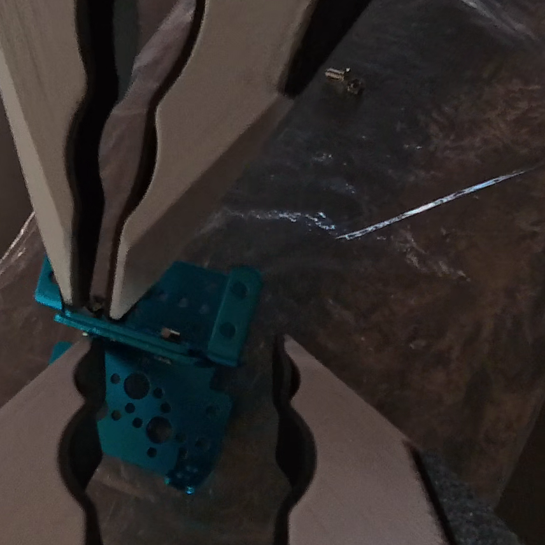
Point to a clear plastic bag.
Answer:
(445, 241)

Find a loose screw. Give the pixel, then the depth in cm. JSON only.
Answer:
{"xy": [344, 81], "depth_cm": 20.2}

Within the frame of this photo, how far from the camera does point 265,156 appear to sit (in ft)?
0.629

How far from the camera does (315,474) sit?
3.32 inches

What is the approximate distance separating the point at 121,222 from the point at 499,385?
0.113m

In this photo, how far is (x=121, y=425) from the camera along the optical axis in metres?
0.138

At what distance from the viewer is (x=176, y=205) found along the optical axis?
0.370ft

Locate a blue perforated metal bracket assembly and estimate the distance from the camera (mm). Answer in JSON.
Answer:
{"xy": [160, 413], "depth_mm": 138}

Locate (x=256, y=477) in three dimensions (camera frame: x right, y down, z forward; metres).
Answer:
(-0.005, 0.060, 0.141)

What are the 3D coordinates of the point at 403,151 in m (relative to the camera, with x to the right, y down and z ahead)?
(0.040, -0.036, 0.190)

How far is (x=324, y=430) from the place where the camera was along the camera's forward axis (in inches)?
3.80

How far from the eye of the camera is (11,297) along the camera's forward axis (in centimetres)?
17.0

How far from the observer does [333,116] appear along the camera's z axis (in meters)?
0.198

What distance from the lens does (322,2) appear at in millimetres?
104
